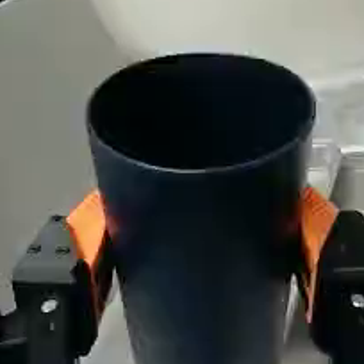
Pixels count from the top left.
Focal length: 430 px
3D distance between the spot at pixel (313, 240) and the spot at pixel (204, 8) (centimetres) = 44
3D distance between the spot at pixel (357, 82) and the spot at pixel (340, 296) (centimetres) = 39
3D distance between the spot at pixel (355, 168) and the spot at pixel (211, 34) (centimetres) = 24
the spot at pixel (355, 168) compared to the spot at pixel (313, 240), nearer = spot at pixel (313, 240)
closer to camera (the spot at pixel (204, 8) vs the spot at pixel (99, 204)) = spot at pixel (99, 204)
viewer distance to the spot at pixel (340, 296) (centimetres) = 13
farther from lens, the spot at pixel (211, 34) or the spot at pixel (357, 82) = spot at pixel (211, 34)
